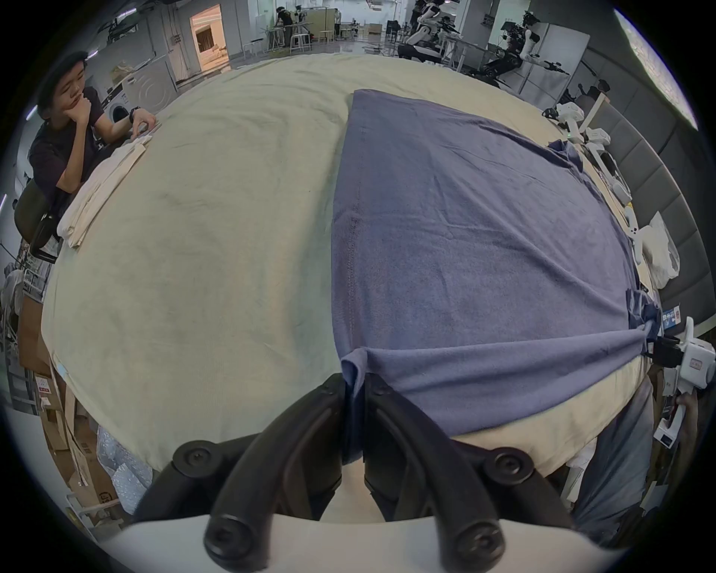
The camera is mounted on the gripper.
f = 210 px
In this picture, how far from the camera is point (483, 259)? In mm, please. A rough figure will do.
154
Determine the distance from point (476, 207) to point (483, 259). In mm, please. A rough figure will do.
55
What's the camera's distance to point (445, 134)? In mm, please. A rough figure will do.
220
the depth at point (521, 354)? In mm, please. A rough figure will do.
129
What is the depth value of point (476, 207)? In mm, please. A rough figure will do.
171
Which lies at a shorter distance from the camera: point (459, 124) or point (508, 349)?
point (508, 349)
